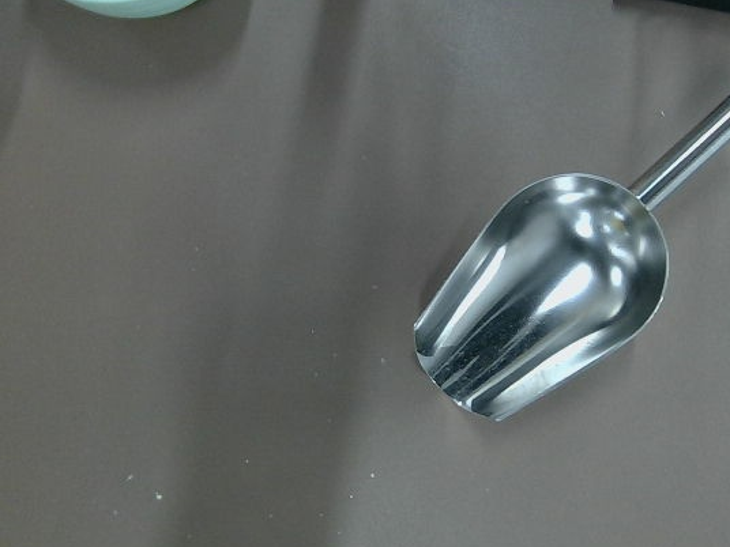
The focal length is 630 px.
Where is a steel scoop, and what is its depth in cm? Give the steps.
Position in the image: (545, 293)
Edge pixels: (566, 174), (654, 312)
Size in pixels = sqrt((654 - 566)**2 + (312 - 174)**2) = 164 px
True size ~ 8.6 cm
Depth = focal length * true size / size in pixels = 630 * 8.6 / 164 = 33.0 cm
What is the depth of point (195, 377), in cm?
35.6
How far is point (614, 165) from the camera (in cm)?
37.8
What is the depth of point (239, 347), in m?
0.36
